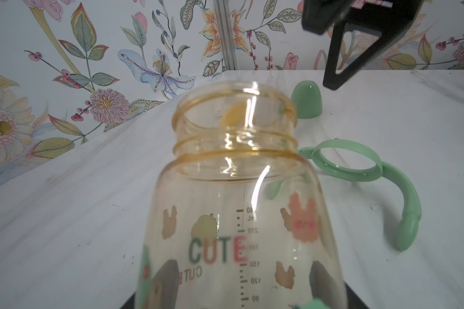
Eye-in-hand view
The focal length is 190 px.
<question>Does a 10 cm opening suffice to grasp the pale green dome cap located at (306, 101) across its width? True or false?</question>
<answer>True.</answer>
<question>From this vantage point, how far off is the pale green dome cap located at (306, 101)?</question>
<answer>It's roughly 32.5 cm from the lens.</answer>
